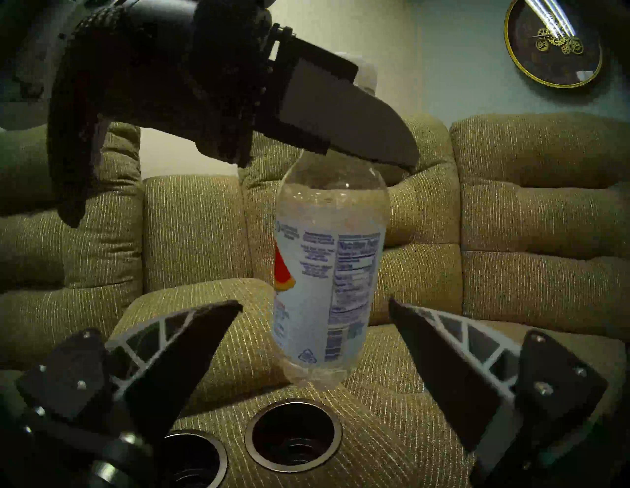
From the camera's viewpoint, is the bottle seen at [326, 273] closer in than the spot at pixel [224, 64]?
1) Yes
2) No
2) No
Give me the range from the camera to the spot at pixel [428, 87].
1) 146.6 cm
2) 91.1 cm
1) 146.6 cm
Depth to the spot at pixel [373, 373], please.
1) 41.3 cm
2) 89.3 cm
1) 41.3 cm
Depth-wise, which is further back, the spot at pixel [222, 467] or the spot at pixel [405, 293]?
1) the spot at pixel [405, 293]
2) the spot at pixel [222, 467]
1) the spot at pixel [405, 293]
